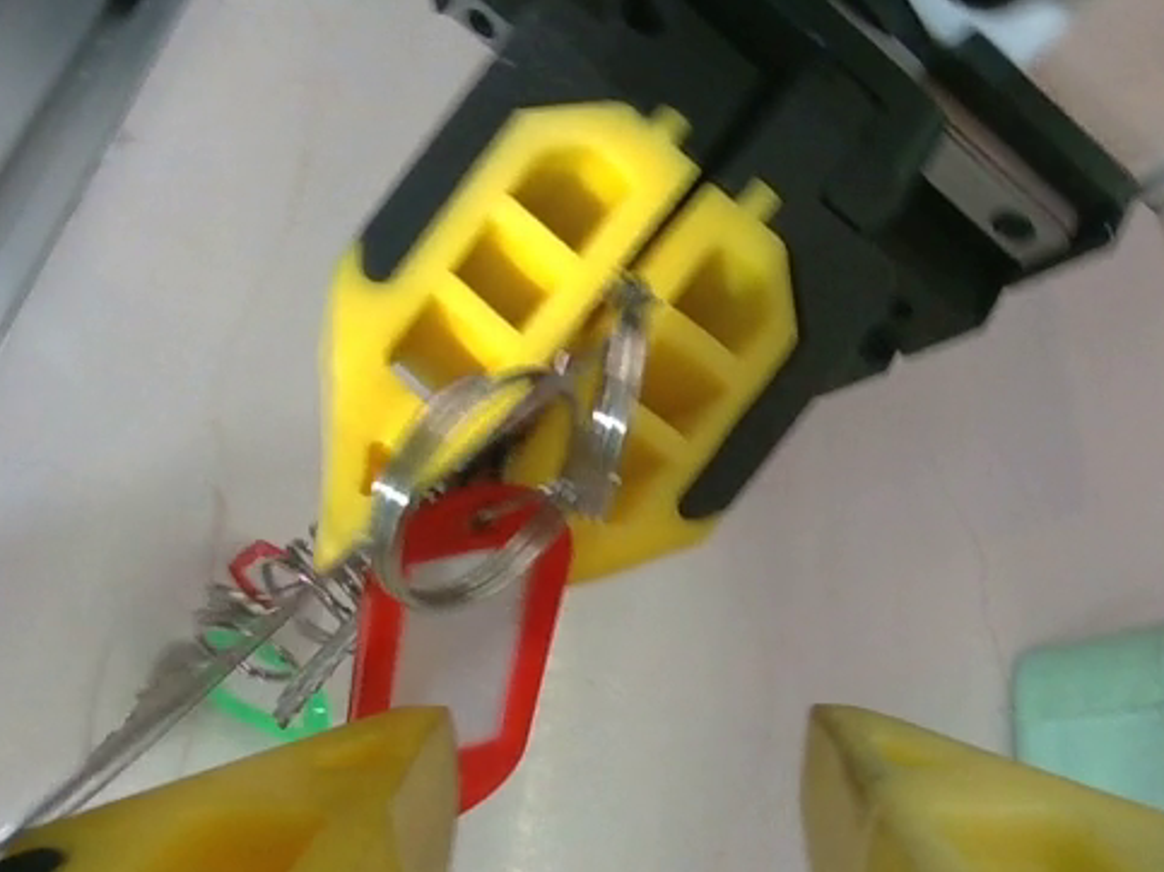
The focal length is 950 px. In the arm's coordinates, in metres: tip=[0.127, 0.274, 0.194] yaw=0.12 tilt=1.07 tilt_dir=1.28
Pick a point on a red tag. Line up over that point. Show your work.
Red tag: pixel (468, 644)
Spot straight below the gripper: (174, 827)
Gap right in the picture: about -0.014 m (measured in the arm's xy plane; from this camera angle, the point appears right of the landing spot)
Gap up in the picture: about 0.010 m
Picture right, in the arm's axes = (cos(yaw), sin(yaw)) = (cos(0.12), sin(0.12)) = (0.993, 0.120)
Picture up, in the arm's axes = (-sin(yaw), cos(yaw)) = (-0.120, 0.993)
Move = gap right * picture right + gap up * picture up = -0.014 * (0.993, 0.120) + 0.010 * (-0.120, 0.993) = (-0.015, 0.008) m
Target = tip + move = (0.127, 0.274) + (-0.015, 0.008) = (0.112, 0.282) m
Length of the move = sqrt((-0.015)^2 + 0.008^2) = 0.017 m
Lined up before moving (within 0.02 m)? 0.017 < 0.02, so yes
